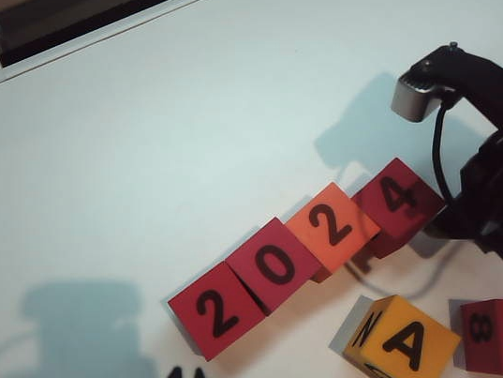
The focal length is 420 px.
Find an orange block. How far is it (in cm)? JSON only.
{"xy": [331, 226], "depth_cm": 31.0}
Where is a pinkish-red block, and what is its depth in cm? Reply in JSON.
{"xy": [214, 309], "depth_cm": 29.9}
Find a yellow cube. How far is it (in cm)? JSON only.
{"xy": [400, 346], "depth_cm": 28.9}
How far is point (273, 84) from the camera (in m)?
0.406
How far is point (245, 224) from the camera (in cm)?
36.8
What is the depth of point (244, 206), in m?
0.373
